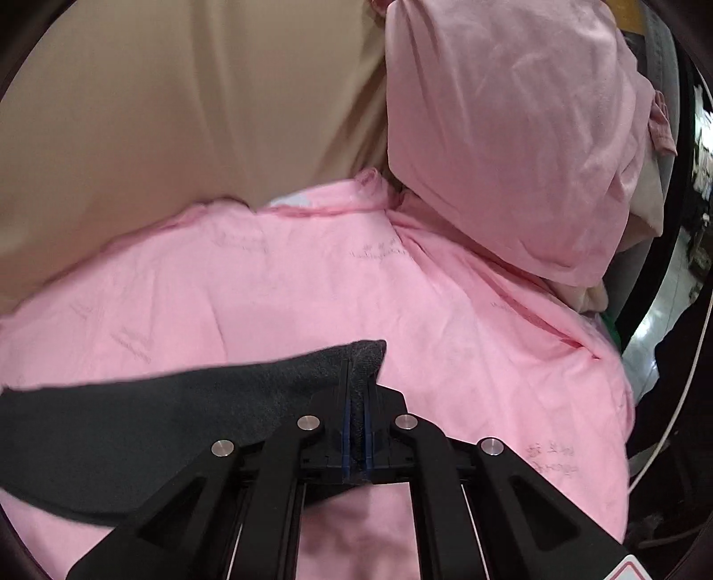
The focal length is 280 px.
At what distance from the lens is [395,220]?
1.177ft

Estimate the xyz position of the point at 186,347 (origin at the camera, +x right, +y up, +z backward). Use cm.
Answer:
(-16.2, -4.6, -22.4)

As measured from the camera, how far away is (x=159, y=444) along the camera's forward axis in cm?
14.9

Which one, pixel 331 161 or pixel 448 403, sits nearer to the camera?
pixel 448 403

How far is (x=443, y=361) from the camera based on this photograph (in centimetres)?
19.3

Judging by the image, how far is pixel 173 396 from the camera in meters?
0.179

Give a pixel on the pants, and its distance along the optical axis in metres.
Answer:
[155, 416], 0.165 metres

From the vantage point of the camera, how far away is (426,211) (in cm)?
33.5

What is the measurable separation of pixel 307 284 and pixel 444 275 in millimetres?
139

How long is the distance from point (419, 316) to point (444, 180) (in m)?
0.137

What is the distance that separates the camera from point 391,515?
4.83 inches

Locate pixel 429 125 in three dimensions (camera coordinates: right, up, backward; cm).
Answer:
(7.1, 17.1, -22.8)

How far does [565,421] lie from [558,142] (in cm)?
23.0

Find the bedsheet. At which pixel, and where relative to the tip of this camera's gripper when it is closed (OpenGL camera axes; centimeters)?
[467,338], offset (8.5, 0.5, -7.5)

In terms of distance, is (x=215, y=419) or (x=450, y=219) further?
(x=450, y=219)

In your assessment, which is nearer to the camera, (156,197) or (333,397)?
(333,397)

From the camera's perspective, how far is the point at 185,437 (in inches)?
6.10

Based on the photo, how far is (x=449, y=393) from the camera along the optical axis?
0.175 m

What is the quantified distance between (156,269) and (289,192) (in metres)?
0.235
